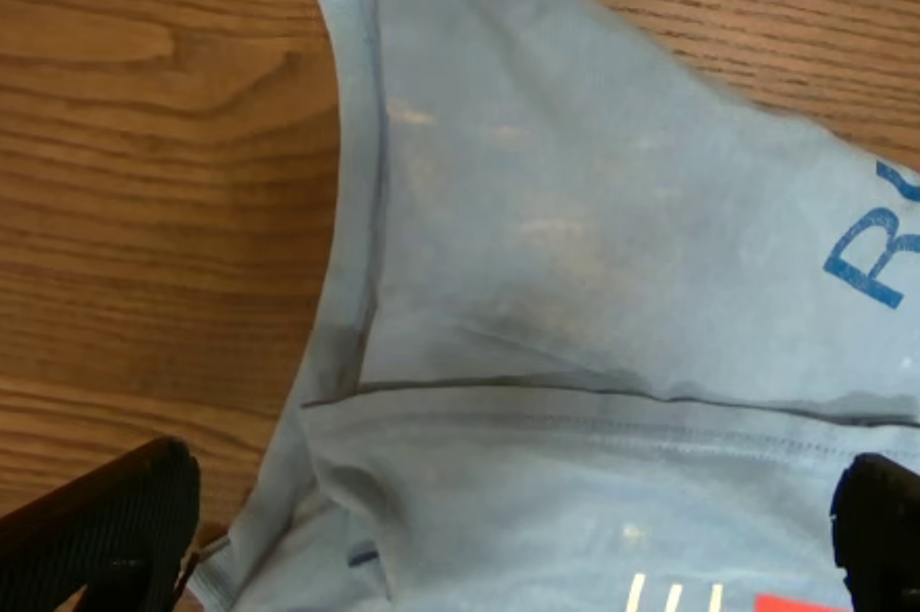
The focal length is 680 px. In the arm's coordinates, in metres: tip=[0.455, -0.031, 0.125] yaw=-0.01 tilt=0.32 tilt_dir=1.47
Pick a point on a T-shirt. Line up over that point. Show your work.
T-shirt: at (669, 303)
Where the gripper would land: (508, 291)
Error right in the picture: about 0.052 m
Error up in the picture: about -0.002 m
Picture right, in the arm's axes = (cos(yaw), sin(yaw)) = (cos(-0.01), sin(-0.01)) = (1.000, -0.010)
Picture up, in the arm's axes = (-sin(yaw), cos(yaw)) = (0.010, 1.000)
Move = error right * picture right + error up * picture up = 0.052 * (1.000, -0.010) + (-0.002) * (0.010, 1.000) = (0.052, -0.003) m
Goal = tip + move = (0.455, -0.031) + (0.052, -0.003) = (0.507, -0.034) m
Distance to move = sqrt(0.052^2 + (-0.003)^2) = 0.052 m
Lined up already (within 0.02 m)? 0.052 >= 0.02, so no
